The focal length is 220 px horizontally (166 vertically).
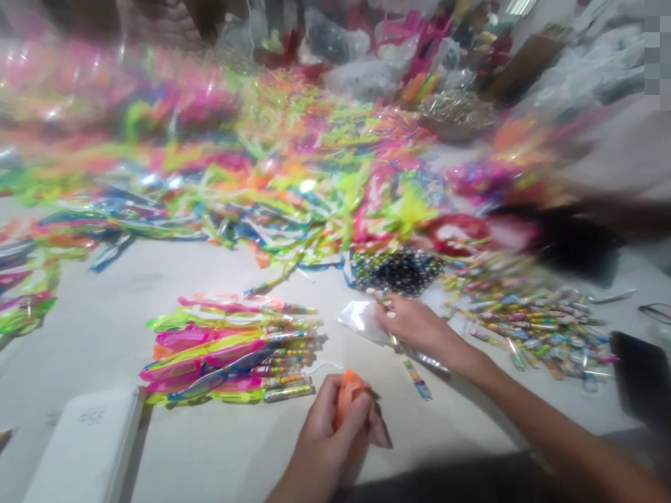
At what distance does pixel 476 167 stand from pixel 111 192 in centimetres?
89.2

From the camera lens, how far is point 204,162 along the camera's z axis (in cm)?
56.3

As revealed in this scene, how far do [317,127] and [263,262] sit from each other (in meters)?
0.817

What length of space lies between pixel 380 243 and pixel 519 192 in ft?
1.583

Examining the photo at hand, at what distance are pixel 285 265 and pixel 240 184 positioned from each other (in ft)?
0.991

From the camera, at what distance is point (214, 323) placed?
30.0 cm

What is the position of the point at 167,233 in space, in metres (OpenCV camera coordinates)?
(-0.324, -0.046, 0.425)

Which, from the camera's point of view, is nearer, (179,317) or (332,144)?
(179,317)

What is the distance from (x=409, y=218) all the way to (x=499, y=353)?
34.6 centimetres

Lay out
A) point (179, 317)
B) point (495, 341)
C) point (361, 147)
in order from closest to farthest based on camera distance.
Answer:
1. point (179, 317)
2. point (495, 341)
3. point (361, 147)

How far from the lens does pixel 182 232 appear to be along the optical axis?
43.2 centimetres

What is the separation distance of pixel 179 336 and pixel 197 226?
280 millimetres

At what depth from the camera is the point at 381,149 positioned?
0.688 m

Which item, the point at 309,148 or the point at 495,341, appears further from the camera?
the point at 309,148

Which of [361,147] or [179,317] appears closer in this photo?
[179,317]

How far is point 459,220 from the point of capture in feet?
1.833

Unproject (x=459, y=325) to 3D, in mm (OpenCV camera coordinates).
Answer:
(212, 169, 378)

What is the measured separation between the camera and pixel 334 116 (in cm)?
94.8

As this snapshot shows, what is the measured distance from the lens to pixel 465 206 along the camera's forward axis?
2.072 ft

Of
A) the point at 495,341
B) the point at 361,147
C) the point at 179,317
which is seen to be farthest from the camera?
the point at 361,147

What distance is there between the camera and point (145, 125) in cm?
60.1

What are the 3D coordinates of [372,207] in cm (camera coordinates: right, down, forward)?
(7.7, -12.2, 47.0)

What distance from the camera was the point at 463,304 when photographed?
15.92 inches
